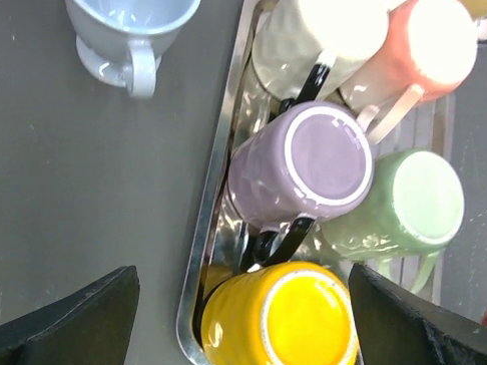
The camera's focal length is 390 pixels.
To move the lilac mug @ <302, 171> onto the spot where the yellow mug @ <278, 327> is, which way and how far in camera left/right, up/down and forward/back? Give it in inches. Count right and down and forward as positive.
(-0.7, +3.8, -1.0)
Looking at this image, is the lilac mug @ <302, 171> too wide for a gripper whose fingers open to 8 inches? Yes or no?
No.
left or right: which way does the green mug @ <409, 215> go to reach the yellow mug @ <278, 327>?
left
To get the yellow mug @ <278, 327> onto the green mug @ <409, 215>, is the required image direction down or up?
up
